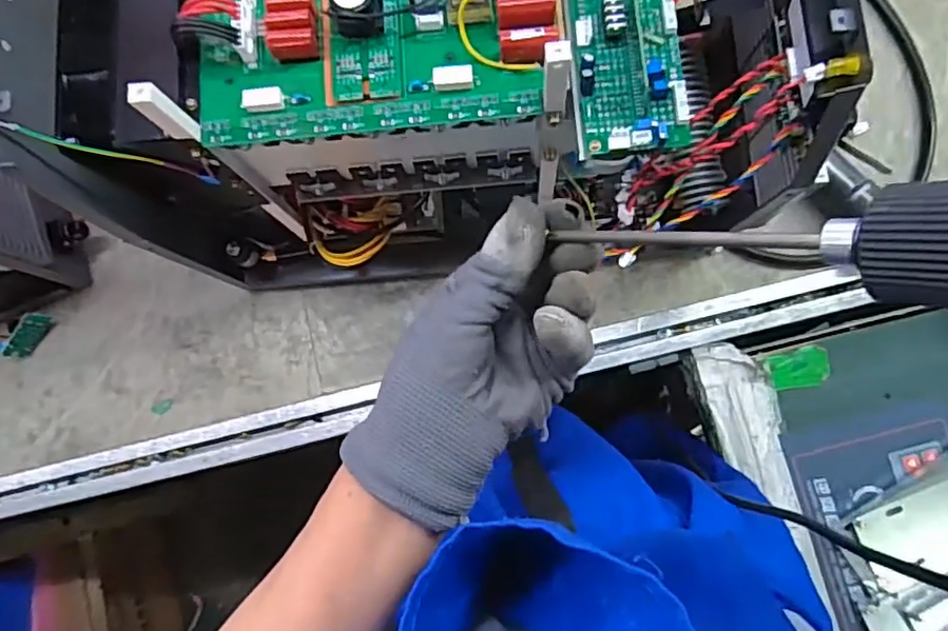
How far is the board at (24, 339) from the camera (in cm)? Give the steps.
Opposite edges: (43, 313), (9, 357)
Real span: about 5.4 cm
Span in pixels = sqrt((43 - 9)^2 + (357 - 313)^2) = 56 px
Focal length: about 630 px
Distance = focal length * real span / span in pixels = 630 * 5.4 / 56 = 60.8 cm
